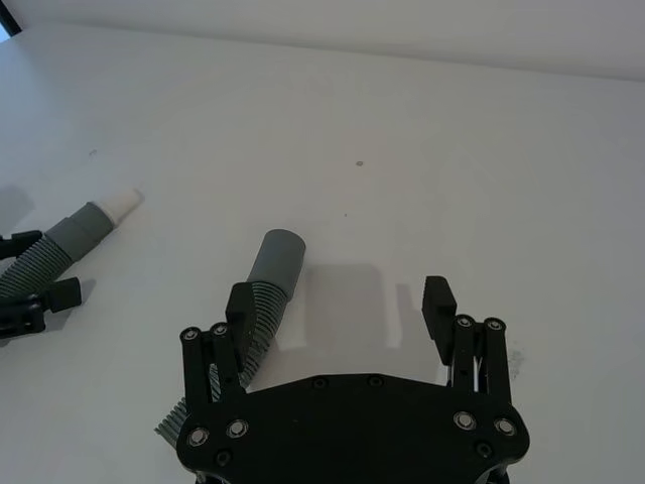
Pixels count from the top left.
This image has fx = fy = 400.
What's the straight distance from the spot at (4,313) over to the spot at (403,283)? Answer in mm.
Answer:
approx 225 millimeters
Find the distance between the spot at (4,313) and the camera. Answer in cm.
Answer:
Roughly 21.8 centimeters from the viewpoint.
